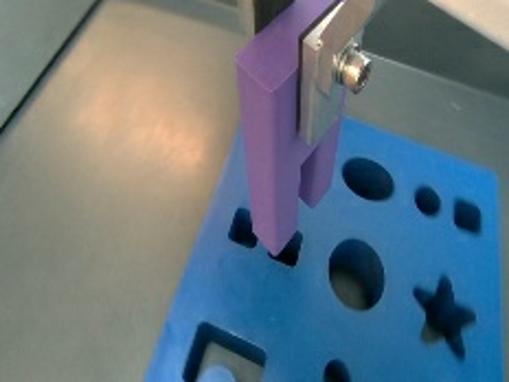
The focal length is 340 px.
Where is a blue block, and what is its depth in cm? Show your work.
Location: (406, 233)
Endpoints: (181, 285), (499, 285)
Size in the image = 499 - 181 = 318 px
Real size ≈ 24.1 cm
Depth = focal length * real size / size in the image = 340 * 24.1 / 318 = 25.8 cm
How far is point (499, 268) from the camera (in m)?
0.266
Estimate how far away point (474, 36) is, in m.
0.385
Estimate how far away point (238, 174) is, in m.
0.292
